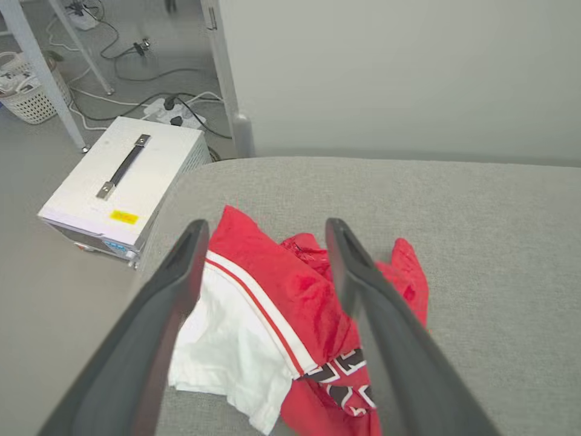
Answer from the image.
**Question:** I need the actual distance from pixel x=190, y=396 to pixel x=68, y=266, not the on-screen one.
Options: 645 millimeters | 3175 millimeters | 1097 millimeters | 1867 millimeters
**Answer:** 645 millimeters

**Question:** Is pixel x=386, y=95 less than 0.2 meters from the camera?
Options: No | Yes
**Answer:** No

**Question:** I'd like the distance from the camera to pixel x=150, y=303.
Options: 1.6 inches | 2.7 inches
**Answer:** 2.7 inches

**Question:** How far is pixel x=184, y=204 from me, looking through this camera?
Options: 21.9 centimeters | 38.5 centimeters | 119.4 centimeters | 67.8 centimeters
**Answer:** 38.5 centimeters

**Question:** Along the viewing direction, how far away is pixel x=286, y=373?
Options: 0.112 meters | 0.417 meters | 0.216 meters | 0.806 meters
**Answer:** 0.216 meters

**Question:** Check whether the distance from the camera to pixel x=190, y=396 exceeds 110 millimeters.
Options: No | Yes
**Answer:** Yes

